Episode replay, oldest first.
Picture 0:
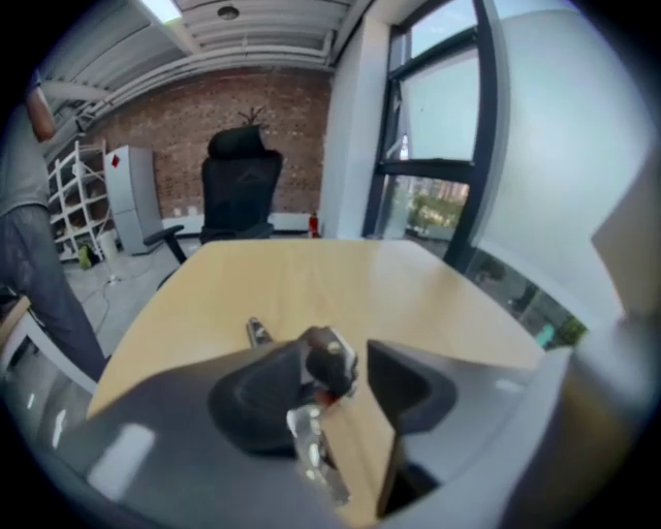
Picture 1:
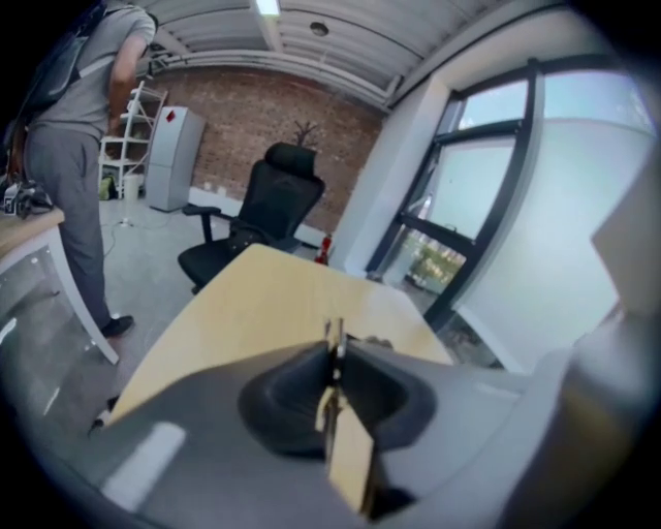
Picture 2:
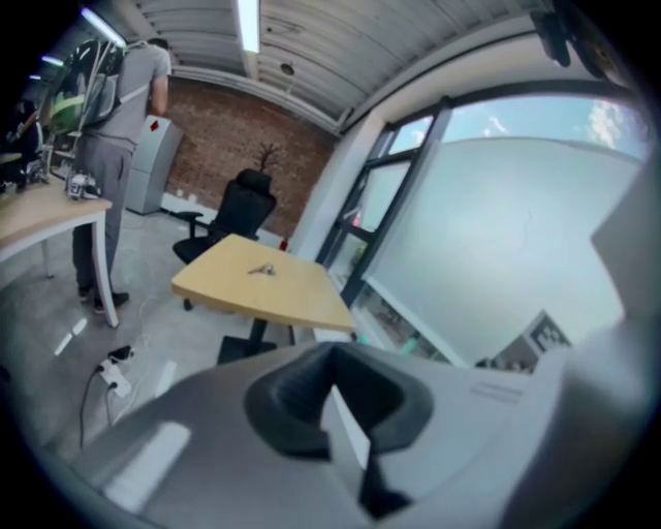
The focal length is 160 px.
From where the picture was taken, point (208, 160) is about 2.072 meters away.
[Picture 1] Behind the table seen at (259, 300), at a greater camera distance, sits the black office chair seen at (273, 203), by 0.639 meters.
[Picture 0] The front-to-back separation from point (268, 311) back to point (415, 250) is 0.232 meters.
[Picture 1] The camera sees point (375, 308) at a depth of 0.447 meters.
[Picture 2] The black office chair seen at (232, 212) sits 1.267 meters from the camera.
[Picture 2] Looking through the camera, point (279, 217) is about 2.916 meters away.
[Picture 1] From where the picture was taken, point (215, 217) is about 2.320 meters away.
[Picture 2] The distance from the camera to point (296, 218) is 3.025 meters.
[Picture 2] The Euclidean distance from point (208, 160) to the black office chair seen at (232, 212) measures 2.079 meters.
